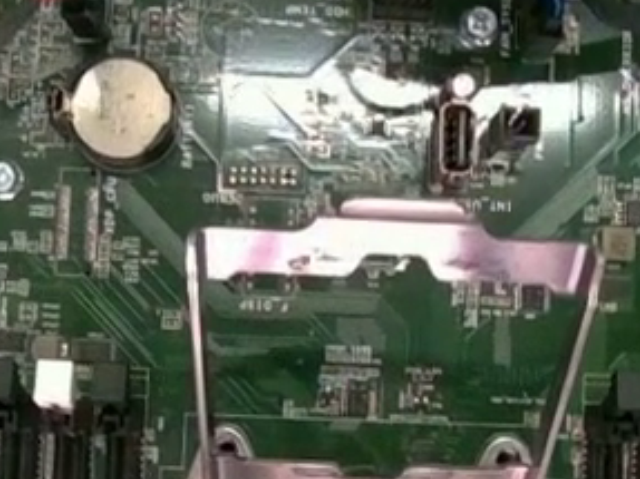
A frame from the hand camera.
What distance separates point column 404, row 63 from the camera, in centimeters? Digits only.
18.4
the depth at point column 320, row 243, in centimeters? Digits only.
13.2
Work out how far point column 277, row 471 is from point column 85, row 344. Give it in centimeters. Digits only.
4.6
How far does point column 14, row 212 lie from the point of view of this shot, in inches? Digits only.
7.0
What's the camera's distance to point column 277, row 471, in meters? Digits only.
0.166
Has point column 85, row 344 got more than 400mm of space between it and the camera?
nope
